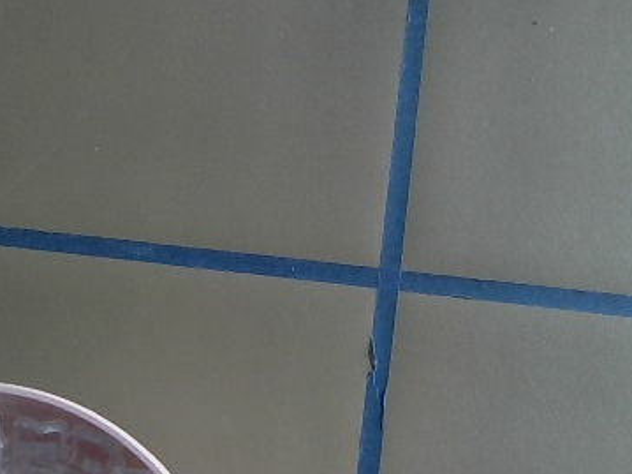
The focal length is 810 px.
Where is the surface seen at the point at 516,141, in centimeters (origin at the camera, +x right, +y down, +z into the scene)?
(9.7, -4.6, 40.7)

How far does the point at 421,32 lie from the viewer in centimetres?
41.5

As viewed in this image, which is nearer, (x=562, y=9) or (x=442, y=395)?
(x=442, y=395)

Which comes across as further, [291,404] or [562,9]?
[562,9]

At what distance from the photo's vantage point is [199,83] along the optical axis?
1.352 ft

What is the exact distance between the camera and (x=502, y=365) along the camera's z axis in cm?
39.3

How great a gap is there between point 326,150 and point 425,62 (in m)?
0.066

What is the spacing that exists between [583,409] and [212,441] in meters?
0.175

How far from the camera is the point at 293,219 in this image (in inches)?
15.85

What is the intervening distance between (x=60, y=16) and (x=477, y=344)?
0.882ft

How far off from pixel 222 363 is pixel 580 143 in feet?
0.669

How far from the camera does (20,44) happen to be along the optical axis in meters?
0.416

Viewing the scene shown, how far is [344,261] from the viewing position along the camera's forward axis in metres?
0.400

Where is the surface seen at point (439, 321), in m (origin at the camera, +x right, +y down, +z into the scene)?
(0.059, 0.041, 0.396)

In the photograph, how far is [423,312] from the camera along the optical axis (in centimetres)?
39.6

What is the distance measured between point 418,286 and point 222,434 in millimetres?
118

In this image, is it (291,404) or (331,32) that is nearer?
(291,404)

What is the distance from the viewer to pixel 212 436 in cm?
38.8

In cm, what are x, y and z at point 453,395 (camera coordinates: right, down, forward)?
(6.5, 7.5, 39.1)

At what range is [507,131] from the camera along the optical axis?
408 millimetres

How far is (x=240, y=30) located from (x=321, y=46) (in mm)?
42
